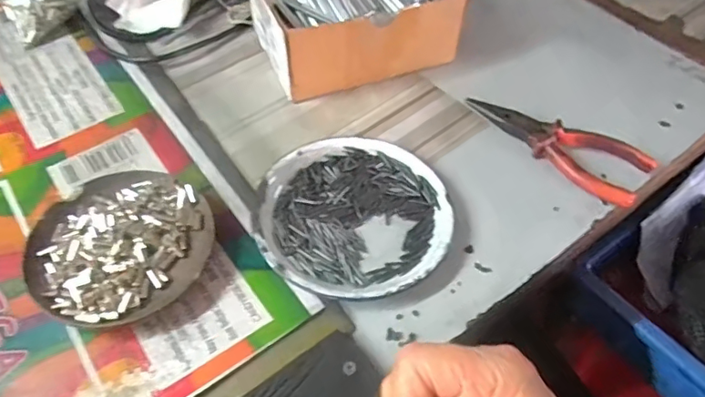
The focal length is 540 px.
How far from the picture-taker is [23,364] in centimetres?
31.4

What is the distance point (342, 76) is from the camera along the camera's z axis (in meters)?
0.454

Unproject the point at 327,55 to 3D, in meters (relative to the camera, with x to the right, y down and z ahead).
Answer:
(-0.020, -0.113, 0.428)

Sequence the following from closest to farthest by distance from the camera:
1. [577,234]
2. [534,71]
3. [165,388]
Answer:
1. [165,388]
2. [577,234]
3. [534,71]

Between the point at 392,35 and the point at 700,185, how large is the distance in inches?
13.63

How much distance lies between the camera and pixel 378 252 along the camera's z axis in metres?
0.366

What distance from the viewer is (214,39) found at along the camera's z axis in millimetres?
505

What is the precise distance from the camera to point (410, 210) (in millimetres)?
383

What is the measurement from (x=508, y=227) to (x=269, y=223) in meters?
0.172

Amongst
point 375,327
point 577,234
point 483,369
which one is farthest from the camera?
point 577,234

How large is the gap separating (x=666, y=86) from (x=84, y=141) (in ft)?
1.637

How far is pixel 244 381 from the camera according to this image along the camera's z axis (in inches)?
12.19

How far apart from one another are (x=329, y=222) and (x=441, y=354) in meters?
0.165

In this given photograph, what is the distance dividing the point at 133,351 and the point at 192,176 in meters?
0.135

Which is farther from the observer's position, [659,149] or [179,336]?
[659,149]

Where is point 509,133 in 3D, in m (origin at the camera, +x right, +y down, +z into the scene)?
(0.126, -0.052, 0.436)

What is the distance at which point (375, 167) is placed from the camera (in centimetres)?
40.4

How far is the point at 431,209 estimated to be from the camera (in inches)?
15.11

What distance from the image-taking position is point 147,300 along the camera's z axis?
0.330 meters

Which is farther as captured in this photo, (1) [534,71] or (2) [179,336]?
(1) [534,71]

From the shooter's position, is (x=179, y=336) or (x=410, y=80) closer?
(x=179, y=336)

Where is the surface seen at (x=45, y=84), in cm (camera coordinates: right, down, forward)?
(-26.1, -9.7, 46.3)

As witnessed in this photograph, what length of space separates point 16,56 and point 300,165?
29.0cm
